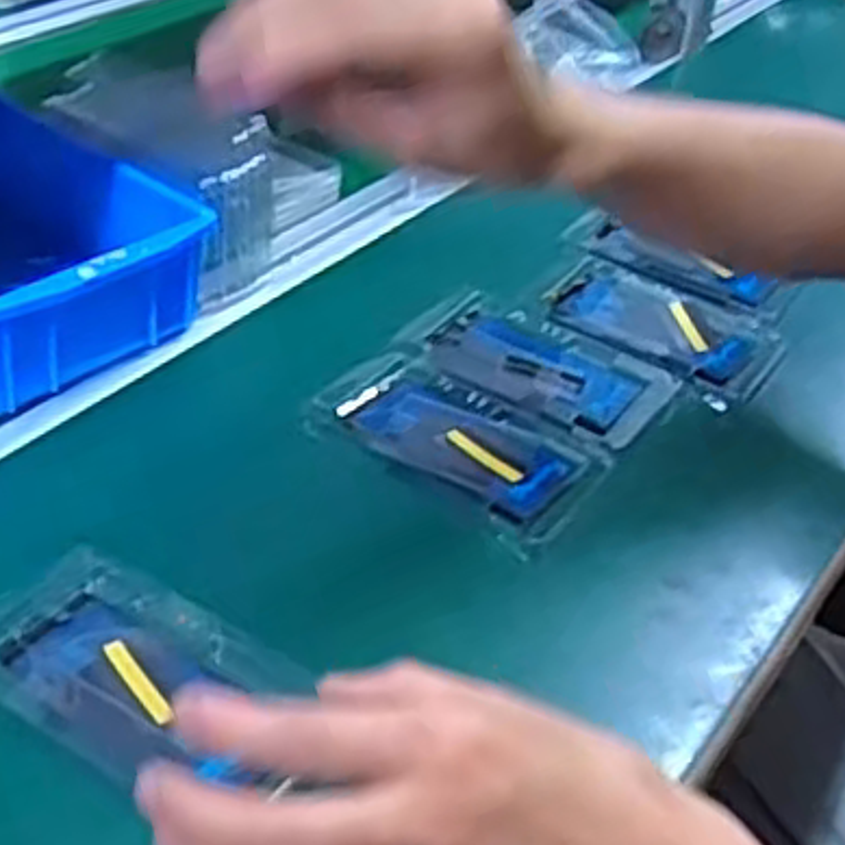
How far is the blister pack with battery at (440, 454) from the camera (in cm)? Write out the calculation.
Endpoints: (341, 376), (569, 513)
Real size ~ 12.1 cm
Size in pixels = sqrt((569 - 341)**2 + (513 - 376)**2) = 266 px
Focal length ~ 1290 px
Depth = focal length * real size / size in pixels = 1290 * 12.1 / 266 = 58.7 cm
